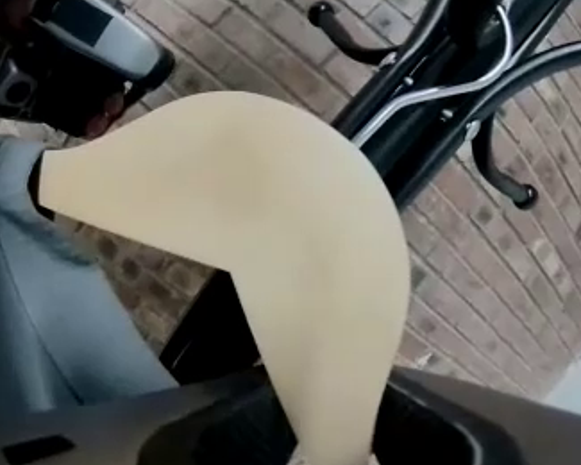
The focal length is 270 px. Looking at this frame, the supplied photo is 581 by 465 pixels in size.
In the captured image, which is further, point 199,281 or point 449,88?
point 199,281

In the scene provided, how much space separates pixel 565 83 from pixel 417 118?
641 mm

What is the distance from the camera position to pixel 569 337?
0.506m

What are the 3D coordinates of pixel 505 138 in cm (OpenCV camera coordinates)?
(40.5, -18.4, 40.6)

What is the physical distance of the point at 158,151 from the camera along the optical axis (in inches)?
3.12

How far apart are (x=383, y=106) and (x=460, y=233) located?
44.9cm

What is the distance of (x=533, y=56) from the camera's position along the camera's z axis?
0.295 ft

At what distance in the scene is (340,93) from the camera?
417 mm

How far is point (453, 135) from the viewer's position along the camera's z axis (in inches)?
4.31

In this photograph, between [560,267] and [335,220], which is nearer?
[335,220]

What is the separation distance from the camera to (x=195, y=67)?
0.424m

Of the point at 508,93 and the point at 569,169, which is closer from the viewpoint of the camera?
the point at 508,93

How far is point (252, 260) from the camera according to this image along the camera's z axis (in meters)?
0.078

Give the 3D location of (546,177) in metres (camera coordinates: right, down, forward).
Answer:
(0.532, -0.118, 0.414)

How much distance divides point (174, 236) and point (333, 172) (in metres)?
0.050

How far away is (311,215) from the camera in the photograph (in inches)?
2.97

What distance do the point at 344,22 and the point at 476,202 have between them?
0.410 meters

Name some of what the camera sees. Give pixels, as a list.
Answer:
- hanger (277, 224)
